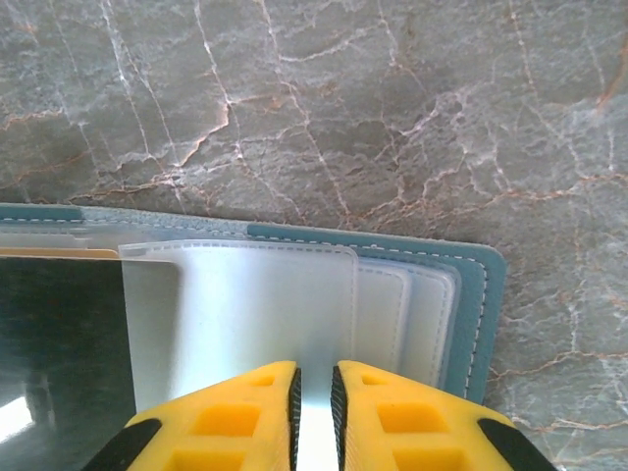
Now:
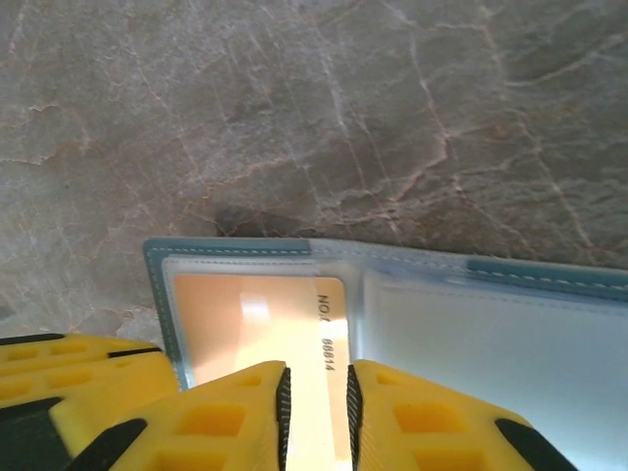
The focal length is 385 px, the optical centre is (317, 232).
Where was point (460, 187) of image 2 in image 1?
[241, 155]
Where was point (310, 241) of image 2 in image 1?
[83, 210]
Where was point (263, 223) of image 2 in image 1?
[26, 189]
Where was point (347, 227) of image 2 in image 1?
[129, 194]
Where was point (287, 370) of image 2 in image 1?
on the gripper
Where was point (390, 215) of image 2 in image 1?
[174, 182]
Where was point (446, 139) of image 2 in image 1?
[229, 106]
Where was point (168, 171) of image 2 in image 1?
out of view
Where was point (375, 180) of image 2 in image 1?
[159, 143]
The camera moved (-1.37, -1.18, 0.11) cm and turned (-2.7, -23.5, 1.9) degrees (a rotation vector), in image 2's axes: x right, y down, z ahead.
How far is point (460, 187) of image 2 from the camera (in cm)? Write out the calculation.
Match in image 1: (241, 155)
Lens distortion: small
Without the rotation = (241, 155) rotated by (2.7, 23.5, -1.9) degrees = (398, 135)
Disparity in x = 398 - 460 = -62 px
Pixels from centre = 398 - 317 = 81 px
Depth = (focal length · move right - pixels from centre · move ahead) / disparity = (385 · (-1.37) - 81 · 0.11) / (-62) = (-527.45 - 8.91) / (-62) = -536.36 / (-62) = 8.7 cm
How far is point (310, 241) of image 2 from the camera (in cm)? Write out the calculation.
Match in image 1: (83, 210)
Lens distortion: small
Without the rotation = (83, 210) rotated by (2.7, 23.5, -1.9) degrees = (263, 200)
Disparity in x = 263 - 310 = -47 px
Pixels from centre = 263 - 317 = -54 px
Depth = (focal length · move right - pixels from centre · move ahead) / disparity = (385 · (-1.37) - (-54) · 0.11) / (-47) = (-527.45 - (-5.94)) / (-47) = -521.51 / (-47) = 11.1 cm
